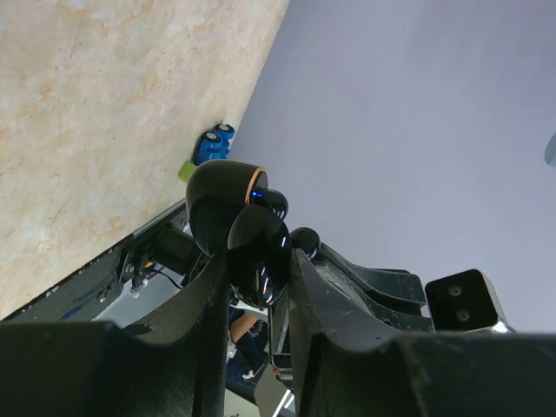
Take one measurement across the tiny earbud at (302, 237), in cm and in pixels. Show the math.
Actual size: about 1.5 cm
Edges: (293, 231), (320, 250)
Apparent size = sqrt((320 - 293)^2 + (250 - 231)^2) = 33 px
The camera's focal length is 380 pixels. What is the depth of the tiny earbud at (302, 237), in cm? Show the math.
Distance = focal length * actual size / apparent size = 380 * 1.5 / 33 = 17.3 cm
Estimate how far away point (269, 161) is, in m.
0.82
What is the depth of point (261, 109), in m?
0.78
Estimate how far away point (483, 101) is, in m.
0.67
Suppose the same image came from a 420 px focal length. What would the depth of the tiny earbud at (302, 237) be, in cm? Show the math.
Distance = focal length * actual size / apparent size = 420 * 1.5 / 33 = 19.1 cm
